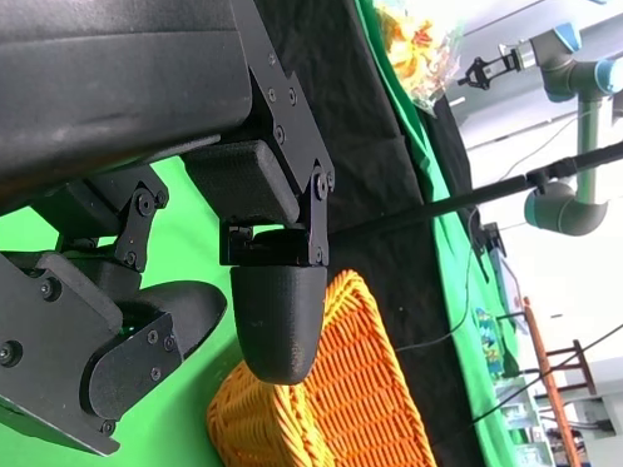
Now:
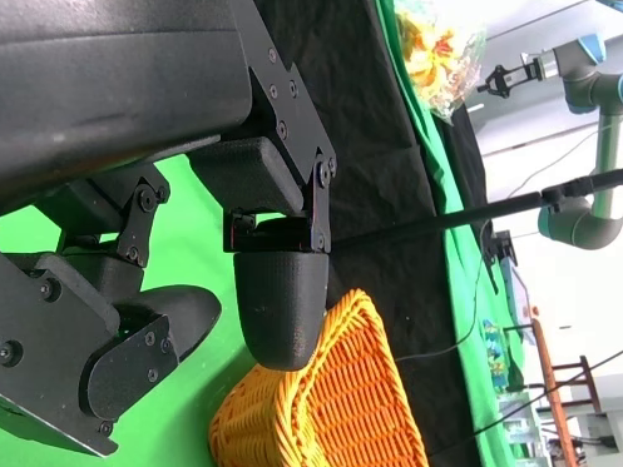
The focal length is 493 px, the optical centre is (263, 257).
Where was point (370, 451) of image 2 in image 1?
[370, 434]
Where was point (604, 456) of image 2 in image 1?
[602, 439]
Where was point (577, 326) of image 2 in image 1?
[568, 313]
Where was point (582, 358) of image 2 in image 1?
[575, 342]
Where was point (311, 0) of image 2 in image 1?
out of view
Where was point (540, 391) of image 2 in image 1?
[536, 375]
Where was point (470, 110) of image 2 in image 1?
[452, 104]
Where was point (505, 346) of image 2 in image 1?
[499, 334]
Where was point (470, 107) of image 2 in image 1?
[452, 100]
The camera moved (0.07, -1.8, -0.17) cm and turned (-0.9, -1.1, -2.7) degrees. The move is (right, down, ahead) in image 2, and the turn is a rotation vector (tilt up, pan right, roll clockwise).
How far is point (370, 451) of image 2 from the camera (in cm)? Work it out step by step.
Match in image 1: (370, 434)
Lens distortion: small
Corrected for the turn = (370, 434) rotated by (0.9, 1.1, 2.7) degrees = (371, 431)
Shift in y = 431 - 451 = -20 px
Pixels from centre = 431 - 257 = 174 px
Depth = (focal length × move down - pixels from centre × move ahead) / shift = (493 × (-1.8) - 174 × (-0.17)) / (-20) = (-887.4 - (-29.58)) / (-20) = -857.82 / (-20) = 42.9 cm
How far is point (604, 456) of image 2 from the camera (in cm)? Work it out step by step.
Match in image 1: (602, 439)
Lens distortion: too large to triangulate
Estimated depth ≈ 125.9 cm
